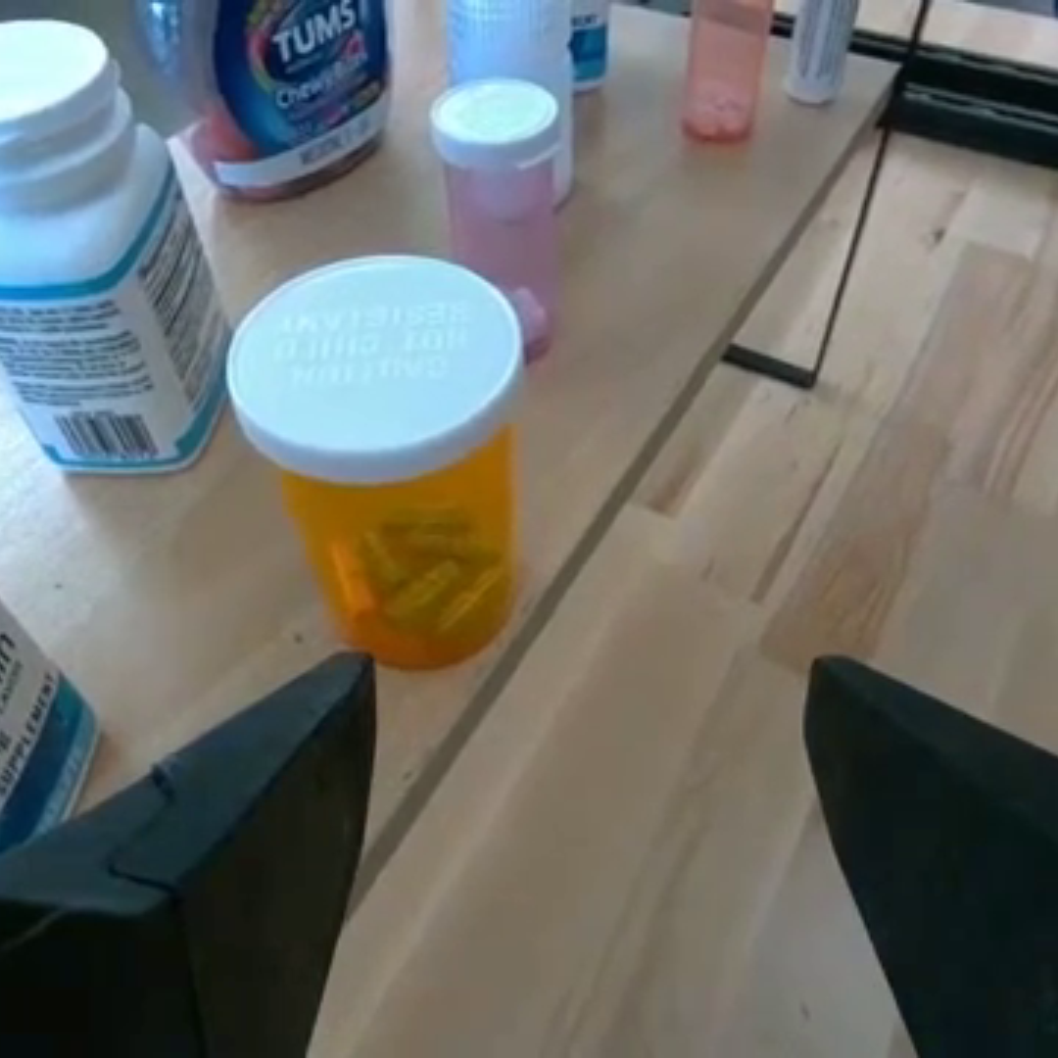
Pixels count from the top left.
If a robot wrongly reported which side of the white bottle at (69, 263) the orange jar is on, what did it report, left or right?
left
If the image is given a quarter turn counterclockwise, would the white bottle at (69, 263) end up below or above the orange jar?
below
